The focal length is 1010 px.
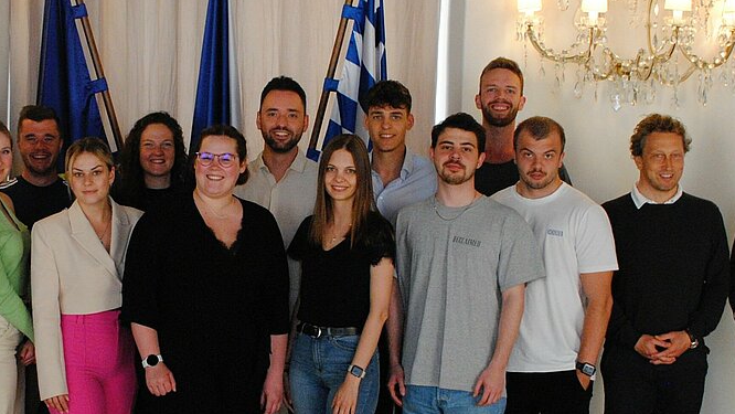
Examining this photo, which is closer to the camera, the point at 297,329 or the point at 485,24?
the point at 297,329

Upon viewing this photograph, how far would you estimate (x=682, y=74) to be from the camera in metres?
4.47

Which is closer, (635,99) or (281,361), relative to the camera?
(281,361)

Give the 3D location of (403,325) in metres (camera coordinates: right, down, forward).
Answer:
(0.11, 0.40, 3.47)

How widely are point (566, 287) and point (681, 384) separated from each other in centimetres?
60

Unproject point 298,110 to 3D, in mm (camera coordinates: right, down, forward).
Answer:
(-253, -348, 3673)

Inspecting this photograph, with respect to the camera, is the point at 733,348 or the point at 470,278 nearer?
the point at 470,278

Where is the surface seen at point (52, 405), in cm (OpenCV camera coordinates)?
(-104, 66, 323)

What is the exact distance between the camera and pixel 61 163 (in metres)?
4.16

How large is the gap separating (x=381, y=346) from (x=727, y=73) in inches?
79.6

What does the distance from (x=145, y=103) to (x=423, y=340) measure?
1.90 metres

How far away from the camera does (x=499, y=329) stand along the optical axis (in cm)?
340

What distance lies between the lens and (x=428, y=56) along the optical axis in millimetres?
4692

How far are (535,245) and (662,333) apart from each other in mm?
684

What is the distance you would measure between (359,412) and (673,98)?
81.6 inches

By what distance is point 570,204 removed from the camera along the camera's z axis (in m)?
3.57

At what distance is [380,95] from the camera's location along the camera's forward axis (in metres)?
3.61

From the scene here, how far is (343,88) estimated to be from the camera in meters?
4.31

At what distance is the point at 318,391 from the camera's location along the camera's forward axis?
11.1 ft

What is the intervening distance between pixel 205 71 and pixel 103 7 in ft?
1.98

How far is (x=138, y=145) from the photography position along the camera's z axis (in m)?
3.65
